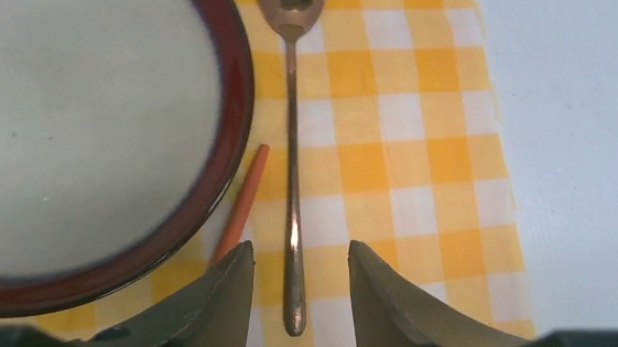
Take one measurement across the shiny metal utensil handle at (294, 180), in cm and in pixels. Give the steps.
Actual size ≈ 15.0 cm
Edges: (294, 43), (294, 335)
Size in pixels = 335 − 43 = 292 px
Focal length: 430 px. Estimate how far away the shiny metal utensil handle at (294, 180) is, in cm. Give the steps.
Depth = focal length × actual size ÷ size in pixels = 430 × 15.0 ÷ 292 = 22.1 cm
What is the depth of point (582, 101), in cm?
26.3
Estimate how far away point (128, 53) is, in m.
0.206
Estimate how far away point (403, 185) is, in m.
0.231
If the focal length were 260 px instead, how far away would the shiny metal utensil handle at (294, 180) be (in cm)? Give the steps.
Depth = focal length × actual size ÷ size in pixels = 260 × 15.0 ÷ 292 = 13.4 cm
